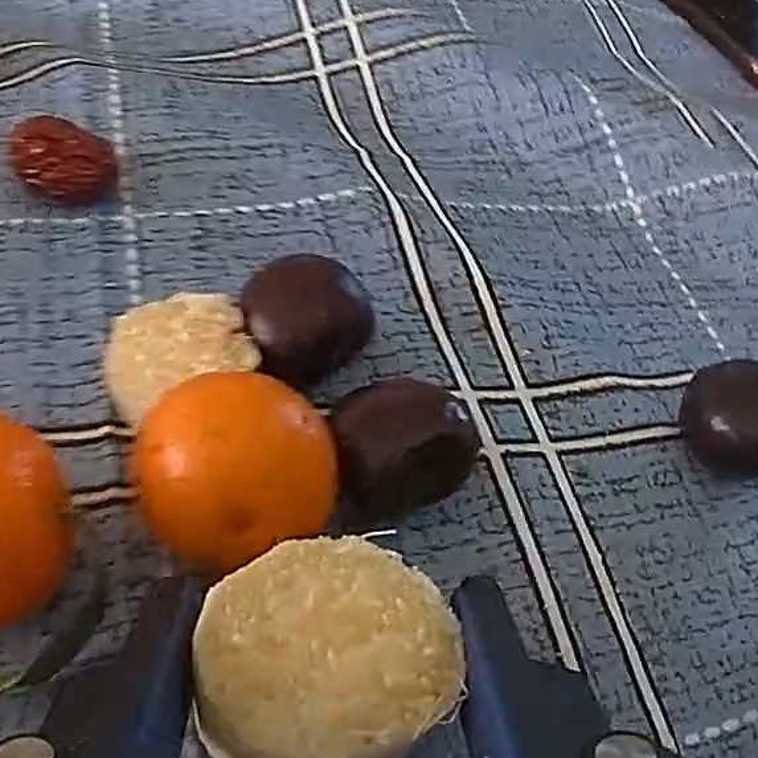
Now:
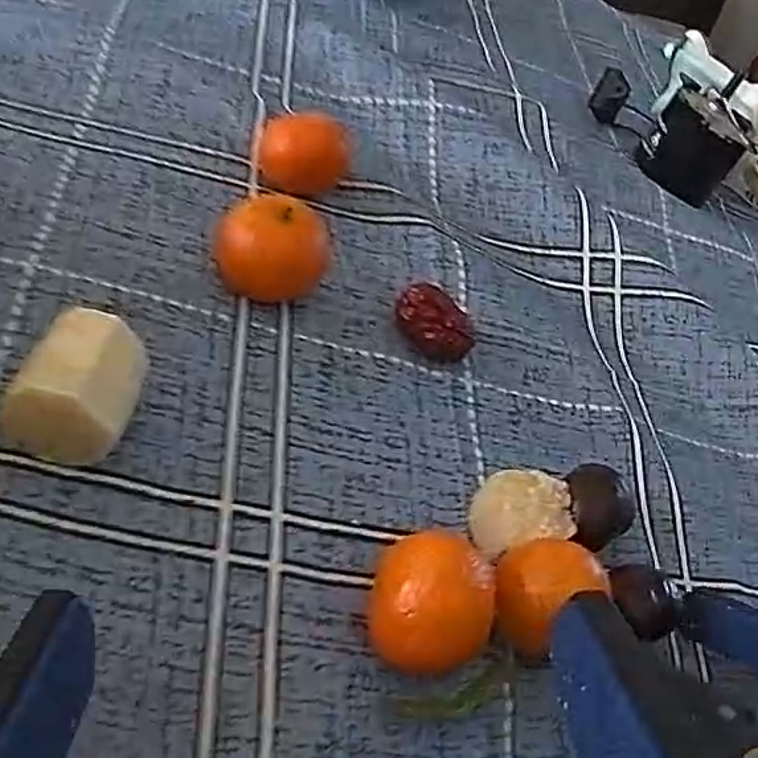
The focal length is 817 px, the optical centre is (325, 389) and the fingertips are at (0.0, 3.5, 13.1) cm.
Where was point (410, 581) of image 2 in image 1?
out of view
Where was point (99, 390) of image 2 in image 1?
out of view
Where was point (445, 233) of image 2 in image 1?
[99, 64]
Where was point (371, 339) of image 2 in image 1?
out of view
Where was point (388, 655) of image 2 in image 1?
out of view
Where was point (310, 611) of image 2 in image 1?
out of view
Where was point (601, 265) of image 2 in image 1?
[333, 38]
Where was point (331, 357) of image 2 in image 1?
out of view
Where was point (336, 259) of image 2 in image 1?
out of view
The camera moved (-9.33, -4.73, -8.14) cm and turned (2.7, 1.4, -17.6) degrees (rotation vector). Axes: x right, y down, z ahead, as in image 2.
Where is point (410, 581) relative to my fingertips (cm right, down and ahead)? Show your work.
Match in image 1: out of view, so can't triangulate
Depth by eye ≈ 19.4 cm
Right of the camera ≈ 2.1 cm
Down from the camera ≈ 4.7 cm
Offset = (right, down, depth) − fingertips = (2.1, 4.7, 19.4) − (0.0, 3.5, 13.1) = (2.1, 1.2, 6.3) cm
Would the fingertips close on that exact spot? no
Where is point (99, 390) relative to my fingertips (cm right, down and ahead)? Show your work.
Match in image 1: out of view, so can't triangulate
Depth by eye ≈ 19.9 cm
Right of the camera = (x − centre x) × depth / focal length = (99 − 325) × 19.9 / 817 = -5.5 cm
Down from the camera = (y − centre y) × depth / focal length = (390 − 389) × 19.9 / 817 = 0.0 cm
Offset = (right, down, depth) − fingertips = (-5.5, 0.0, 19.9) − (0.0, 3.5, 13.1) = (-5.5, -3.5, 6.8) cm
Would the fingertips close on that exact spot? no
